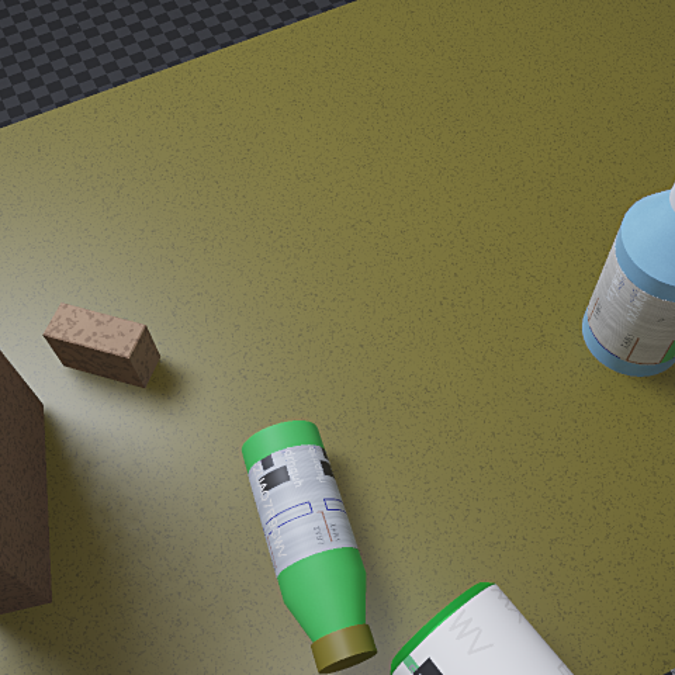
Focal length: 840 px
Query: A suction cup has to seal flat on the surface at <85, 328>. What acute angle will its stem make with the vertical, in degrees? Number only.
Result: 0
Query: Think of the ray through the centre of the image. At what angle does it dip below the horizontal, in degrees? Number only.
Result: 60
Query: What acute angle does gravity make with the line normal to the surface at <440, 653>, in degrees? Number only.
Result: 23
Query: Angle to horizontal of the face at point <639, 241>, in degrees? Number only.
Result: 57
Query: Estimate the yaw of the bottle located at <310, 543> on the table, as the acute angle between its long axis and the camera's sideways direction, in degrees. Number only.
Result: 73
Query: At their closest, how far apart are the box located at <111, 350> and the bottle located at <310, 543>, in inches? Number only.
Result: 3.2
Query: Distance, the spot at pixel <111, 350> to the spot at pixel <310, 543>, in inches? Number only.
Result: 6.3
